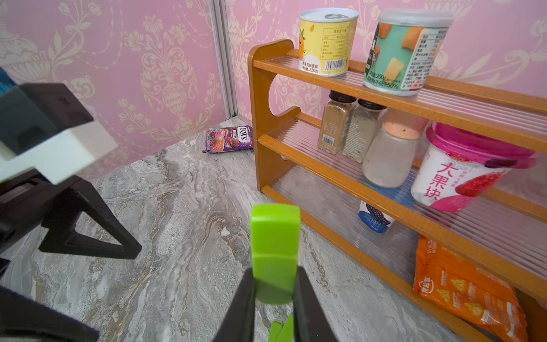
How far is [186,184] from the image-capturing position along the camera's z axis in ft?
1.737

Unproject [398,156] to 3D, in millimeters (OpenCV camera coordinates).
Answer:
(172, -19, 275)

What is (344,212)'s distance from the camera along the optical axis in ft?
1.488

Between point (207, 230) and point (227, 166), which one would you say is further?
point (227, 166)

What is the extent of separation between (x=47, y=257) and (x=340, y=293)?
55.6cm

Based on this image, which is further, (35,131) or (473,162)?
(473,162)

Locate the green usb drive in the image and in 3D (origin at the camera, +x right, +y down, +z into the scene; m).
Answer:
(275, 237), at (0.001, 0.023, 0.075)

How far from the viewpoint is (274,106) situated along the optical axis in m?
0.661

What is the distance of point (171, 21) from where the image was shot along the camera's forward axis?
0.560 meters

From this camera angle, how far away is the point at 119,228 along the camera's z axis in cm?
18.7

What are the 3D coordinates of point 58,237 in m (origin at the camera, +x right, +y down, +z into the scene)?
(-0.192, 0.055, 0.179)

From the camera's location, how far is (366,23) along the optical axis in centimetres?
37.3

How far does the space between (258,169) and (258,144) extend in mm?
62

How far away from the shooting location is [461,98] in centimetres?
21.6

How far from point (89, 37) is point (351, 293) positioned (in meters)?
0.757

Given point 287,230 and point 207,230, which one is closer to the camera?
point 287,230

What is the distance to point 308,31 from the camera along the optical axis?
0.248 metres

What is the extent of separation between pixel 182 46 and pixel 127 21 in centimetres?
14.7
